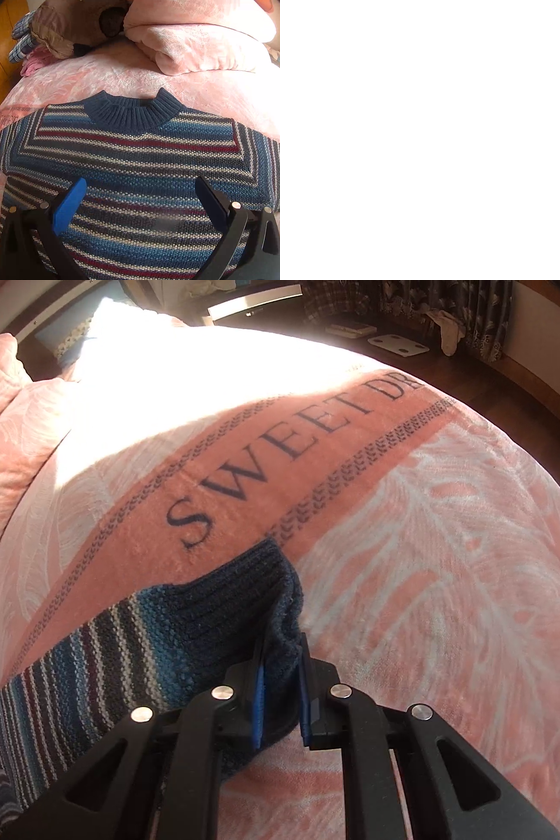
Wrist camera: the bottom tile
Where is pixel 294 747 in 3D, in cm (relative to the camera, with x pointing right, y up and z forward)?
(0.7, -9.1, 10.6)

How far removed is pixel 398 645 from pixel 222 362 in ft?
1.244

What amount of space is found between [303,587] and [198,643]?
0.061 metres

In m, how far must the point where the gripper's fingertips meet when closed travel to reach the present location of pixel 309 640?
0.014

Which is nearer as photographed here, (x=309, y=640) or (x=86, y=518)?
(x=309, y=640)

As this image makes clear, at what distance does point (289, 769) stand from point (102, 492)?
0.899 feet

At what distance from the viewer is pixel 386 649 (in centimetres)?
12.0

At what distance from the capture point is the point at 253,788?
0.326 ft

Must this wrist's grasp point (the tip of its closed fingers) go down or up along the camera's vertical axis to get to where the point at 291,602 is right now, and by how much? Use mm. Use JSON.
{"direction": "up", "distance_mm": 23}

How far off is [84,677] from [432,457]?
0.923 ft

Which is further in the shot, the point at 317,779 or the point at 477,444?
the point at 477,444

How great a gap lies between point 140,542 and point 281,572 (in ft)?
0.368

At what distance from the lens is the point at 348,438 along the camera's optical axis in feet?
0.602

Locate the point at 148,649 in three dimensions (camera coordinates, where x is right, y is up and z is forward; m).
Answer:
(-0.070, -0.046, 0.122)

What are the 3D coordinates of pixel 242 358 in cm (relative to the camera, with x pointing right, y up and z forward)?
(-4.9, 27.0, 27.6)

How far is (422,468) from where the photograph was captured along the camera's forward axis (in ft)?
0.537

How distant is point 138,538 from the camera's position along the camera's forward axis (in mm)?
177

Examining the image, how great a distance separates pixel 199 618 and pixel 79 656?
0.305 ft

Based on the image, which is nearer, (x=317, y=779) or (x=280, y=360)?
(x=317, y=779)

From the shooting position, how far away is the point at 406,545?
0.465 feet

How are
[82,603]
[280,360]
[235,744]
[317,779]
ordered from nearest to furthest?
[235,744] → [317,779] → [82,603] → [280,360]

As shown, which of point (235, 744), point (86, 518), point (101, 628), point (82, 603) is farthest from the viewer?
point (86, 518)

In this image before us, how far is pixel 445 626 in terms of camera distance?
119mm

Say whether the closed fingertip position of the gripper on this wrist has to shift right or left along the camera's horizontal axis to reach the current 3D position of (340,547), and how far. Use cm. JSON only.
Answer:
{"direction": "right", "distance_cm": 3.3}

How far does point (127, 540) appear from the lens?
0.587ft

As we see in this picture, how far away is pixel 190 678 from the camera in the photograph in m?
0.116

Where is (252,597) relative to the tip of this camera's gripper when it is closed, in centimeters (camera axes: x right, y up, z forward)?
(-1.4, 2.5, -0.1)
